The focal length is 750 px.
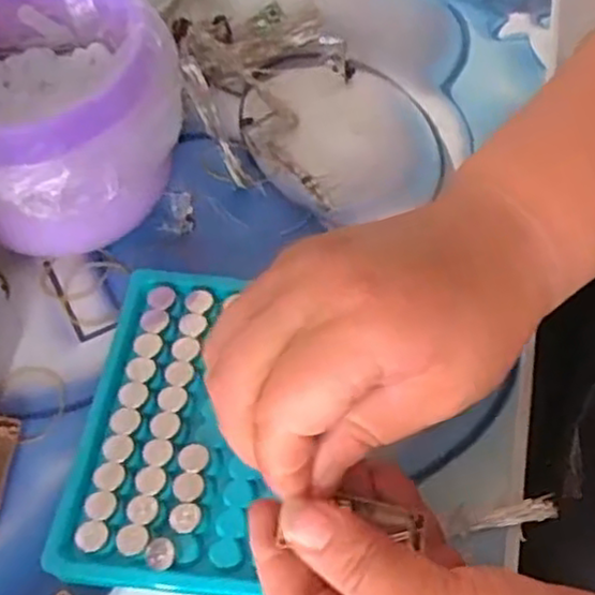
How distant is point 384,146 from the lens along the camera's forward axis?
0.402 metres

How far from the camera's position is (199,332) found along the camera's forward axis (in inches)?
12.70

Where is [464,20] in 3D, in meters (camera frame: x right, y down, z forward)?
(0.100, -0.159, 0.458)

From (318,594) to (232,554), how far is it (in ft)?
0.169

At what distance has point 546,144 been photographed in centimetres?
27.8

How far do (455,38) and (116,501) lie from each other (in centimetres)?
31.9

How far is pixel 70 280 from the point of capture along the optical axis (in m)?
0.367

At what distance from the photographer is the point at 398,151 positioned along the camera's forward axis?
39.9 centimetres

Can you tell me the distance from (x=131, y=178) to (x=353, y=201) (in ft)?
0.346

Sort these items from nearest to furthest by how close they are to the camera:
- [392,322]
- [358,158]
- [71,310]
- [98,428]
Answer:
[392,322]
[98,428]
[71,310]
[358,158]

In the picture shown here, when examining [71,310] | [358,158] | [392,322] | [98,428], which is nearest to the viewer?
[392,322]

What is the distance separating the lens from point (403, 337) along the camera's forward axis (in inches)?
8.39

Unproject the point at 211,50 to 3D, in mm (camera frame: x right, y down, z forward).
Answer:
(-40, -121, 415)

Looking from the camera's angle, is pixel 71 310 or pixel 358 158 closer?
pixel 71 310

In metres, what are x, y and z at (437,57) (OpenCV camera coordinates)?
(0.081, -0.133, 0.440)

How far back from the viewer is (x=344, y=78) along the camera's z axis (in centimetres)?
42.8

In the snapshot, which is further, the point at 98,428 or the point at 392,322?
the point at 98,428

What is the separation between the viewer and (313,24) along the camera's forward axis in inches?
17.23

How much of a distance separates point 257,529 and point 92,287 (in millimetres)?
160

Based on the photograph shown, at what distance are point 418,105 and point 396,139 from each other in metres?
0.026

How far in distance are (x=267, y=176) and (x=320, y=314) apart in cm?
19.0

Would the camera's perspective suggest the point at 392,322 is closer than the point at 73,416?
Yes

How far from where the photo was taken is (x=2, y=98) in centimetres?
35.1
